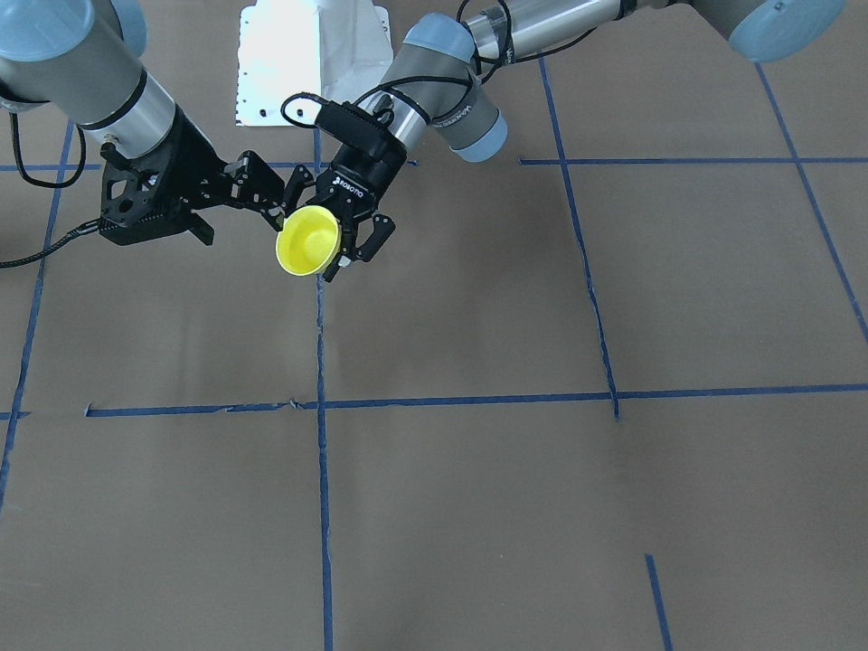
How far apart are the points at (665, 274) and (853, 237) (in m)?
0.330
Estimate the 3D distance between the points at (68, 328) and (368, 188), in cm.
46.4
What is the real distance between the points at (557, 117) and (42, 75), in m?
0.844
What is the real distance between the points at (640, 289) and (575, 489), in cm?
32.2
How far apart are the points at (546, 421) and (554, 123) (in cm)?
52.7
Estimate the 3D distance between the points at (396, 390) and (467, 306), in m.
0.167
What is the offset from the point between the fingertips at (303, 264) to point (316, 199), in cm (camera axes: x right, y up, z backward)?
1.7, 7.6, 1.6
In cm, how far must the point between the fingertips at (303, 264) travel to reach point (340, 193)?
9.7
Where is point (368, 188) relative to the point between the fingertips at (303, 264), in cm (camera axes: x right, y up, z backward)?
7.9, 8.7, 2.5
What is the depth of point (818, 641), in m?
0.745
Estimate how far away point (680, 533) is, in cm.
78.4
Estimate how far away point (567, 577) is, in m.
0.760
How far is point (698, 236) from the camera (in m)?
0.974
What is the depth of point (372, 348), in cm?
87.2
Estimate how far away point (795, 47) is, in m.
0.768
